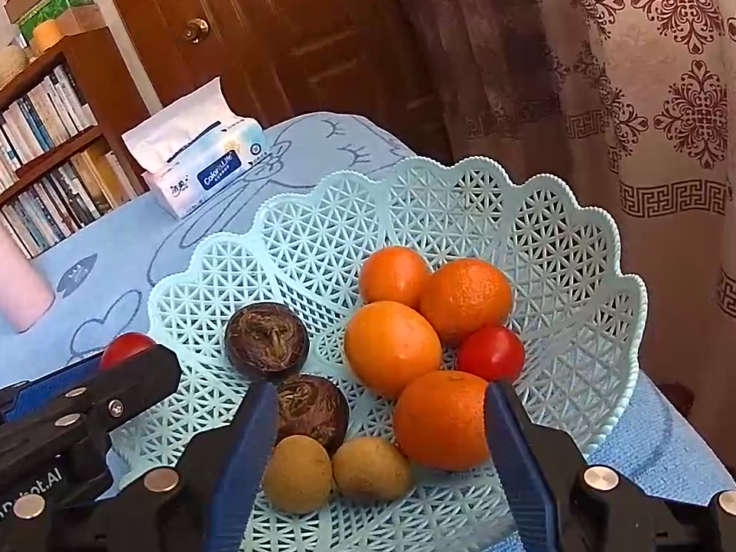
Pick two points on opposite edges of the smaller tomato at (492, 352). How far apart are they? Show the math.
Physical size ≈ 2.5 cm
Edge pixels: (463, 341), (523, 364)
Size in the image = √((523 - 463)² + (364 - 341)²) = 64 px
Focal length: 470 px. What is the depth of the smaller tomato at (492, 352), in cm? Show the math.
Distance = focal length · physical size / size in the image = 470 · 2.5 / 64 = 18.4 cm
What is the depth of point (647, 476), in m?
0.126
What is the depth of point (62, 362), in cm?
31.0
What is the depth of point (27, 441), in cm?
7.8
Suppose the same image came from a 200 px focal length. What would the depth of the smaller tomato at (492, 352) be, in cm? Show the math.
Distance = focal length · physical size / size in the image = 200 · 2.5 / 64 = 7.8 cm
